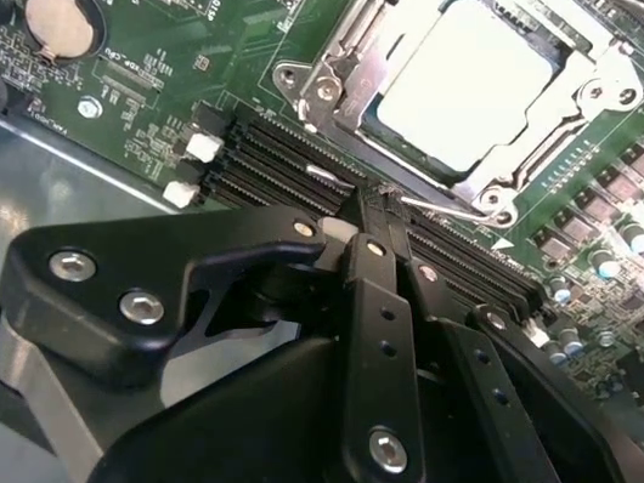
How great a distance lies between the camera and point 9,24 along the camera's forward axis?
15.3cm

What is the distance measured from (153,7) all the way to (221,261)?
10.0cm

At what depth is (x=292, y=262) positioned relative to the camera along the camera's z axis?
10.5 cm

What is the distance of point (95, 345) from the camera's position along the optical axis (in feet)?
0.21

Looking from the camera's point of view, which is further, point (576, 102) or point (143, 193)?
point (143, 193)

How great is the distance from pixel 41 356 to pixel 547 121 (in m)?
0.15

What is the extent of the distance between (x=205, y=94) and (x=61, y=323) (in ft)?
0.37

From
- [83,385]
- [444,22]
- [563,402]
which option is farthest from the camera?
[444,22]

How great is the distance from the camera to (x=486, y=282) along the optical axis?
195 mm

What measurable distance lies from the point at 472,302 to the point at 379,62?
10.8cm

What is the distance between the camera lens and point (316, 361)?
8.2 centimetres

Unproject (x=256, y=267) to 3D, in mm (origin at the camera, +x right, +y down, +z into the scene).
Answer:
(-14, 5, 102)

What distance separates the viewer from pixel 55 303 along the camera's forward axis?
2.57 inches

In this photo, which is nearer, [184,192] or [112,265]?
[112,265]

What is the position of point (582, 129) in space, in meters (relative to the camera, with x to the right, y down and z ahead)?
(0.084, -0.036, 0.152)

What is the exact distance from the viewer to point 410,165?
0.548ft

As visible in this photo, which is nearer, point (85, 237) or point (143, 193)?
point (85, 237)

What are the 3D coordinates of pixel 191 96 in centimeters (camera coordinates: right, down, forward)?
(-4.3, -4.8, 16.2)

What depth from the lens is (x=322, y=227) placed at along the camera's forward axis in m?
0.13

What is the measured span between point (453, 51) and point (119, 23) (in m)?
0.10

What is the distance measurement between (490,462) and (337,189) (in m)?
0.12

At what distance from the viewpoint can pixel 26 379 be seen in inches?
2.83

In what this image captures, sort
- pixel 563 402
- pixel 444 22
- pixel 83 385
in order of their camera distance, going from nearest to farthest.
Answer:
pixel 83 385
pixel 563 402
pixel 444 22
